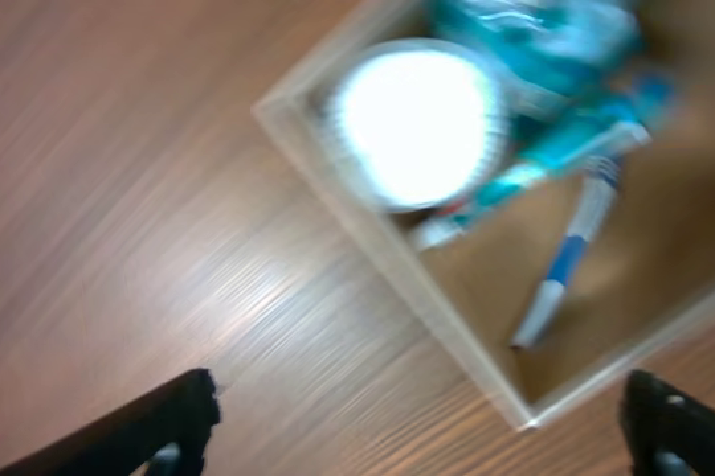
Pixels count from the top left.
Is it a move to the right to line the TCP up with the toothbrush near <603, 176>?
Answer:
yes
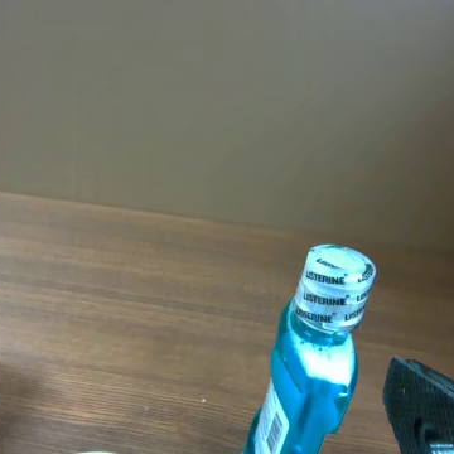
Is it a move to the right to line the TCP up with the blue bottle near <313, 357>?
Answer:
yes
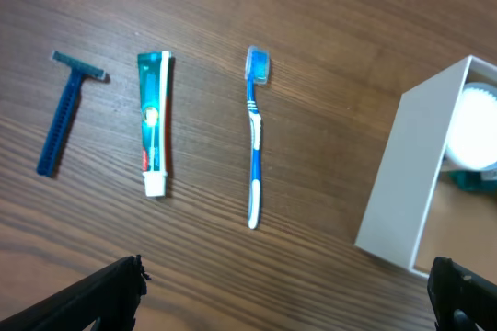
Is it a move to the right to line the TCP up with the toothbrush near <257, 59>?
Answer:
no
